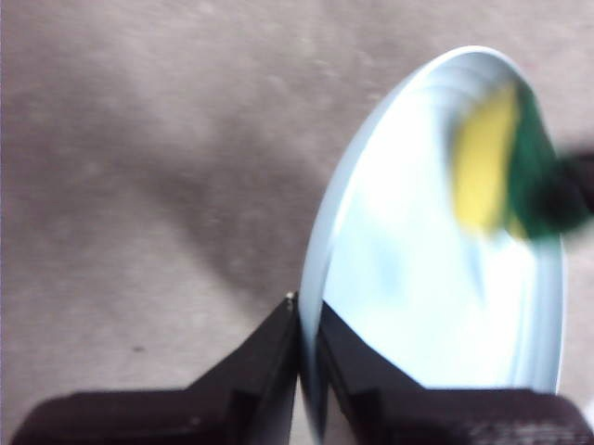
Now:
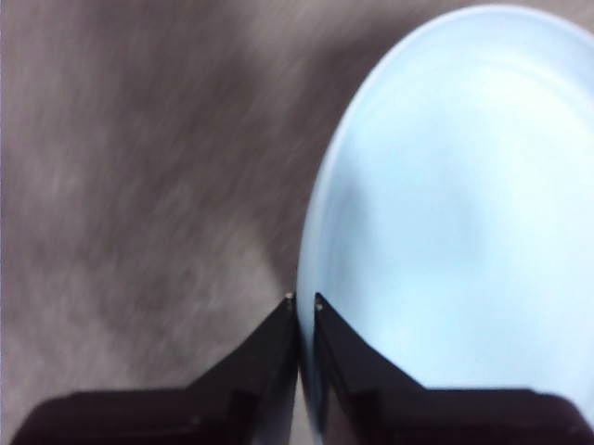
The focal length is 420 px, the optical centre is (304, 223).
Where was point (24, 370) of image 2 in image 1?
out of view
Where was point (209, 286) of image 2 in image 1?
out of view
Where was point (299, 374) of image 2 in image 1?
on the gripper
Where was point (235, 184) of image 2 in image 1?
out of view
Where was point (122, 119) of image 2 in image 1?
out of view
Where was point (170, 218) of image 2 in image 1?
out of view
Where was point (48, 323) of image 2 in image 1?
out of view
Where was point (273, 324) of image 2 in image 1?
on the gripper
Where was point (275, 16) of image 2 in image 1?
out of view
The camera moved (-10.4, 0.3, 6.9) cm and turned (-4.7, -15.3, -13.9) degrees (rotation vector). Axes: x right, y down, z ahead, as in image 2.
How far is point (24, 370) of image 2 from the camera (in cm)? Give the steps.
In image 1: out of view, so can't triangulate
Depth by eye: about 17.6 cm
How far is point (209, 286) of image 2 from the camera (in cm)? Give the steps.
In image 1: out of view, so can't triangulate
Depth by eye: about 18.4 cm
